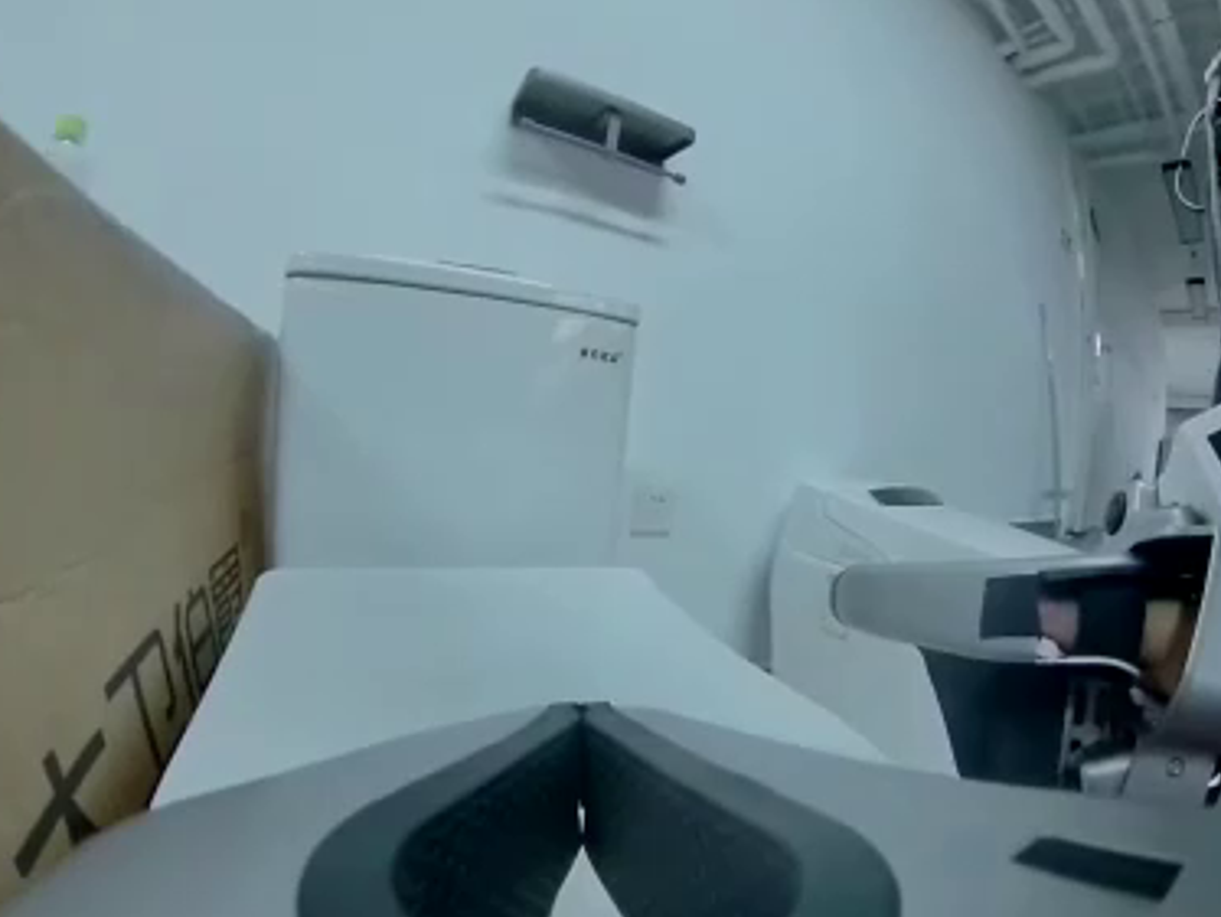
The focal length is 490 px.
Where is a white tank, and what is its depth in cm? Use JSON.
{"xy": [452, 422], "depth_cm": 44.8}
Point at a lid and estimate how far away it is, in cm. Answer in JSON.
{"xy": [321, 265], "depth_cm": 39.3}
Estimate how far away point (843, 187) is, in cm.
97.4
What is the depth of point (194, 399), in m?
0.264
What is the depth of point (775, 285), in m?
0.908
